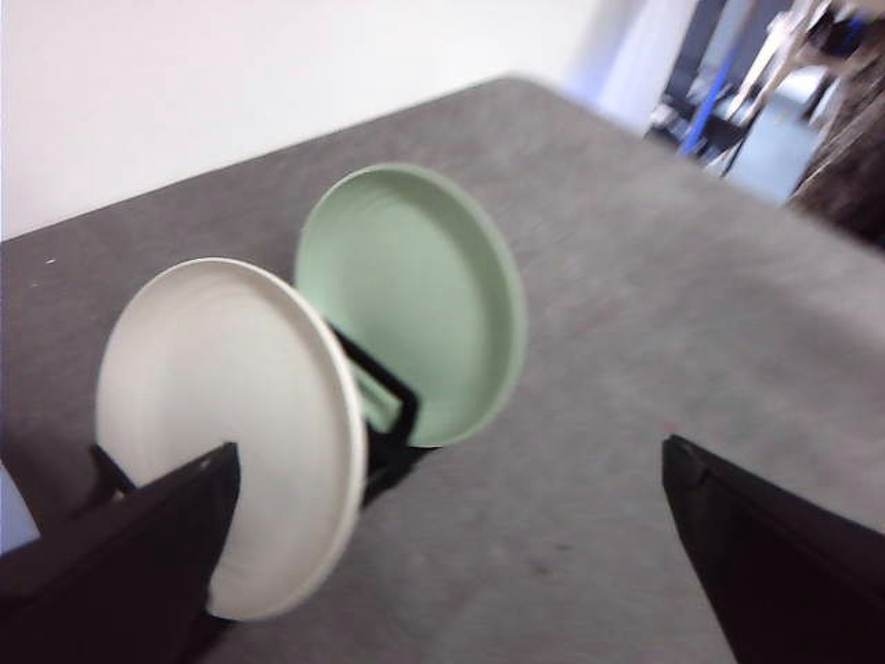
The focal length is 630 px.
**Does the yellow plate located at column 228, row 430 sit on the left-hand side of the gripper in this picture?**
yes

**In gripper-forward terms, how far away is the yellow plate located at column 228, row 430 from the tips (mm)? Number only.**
230

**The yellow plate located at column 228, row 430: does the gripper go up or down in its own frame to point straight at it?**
down

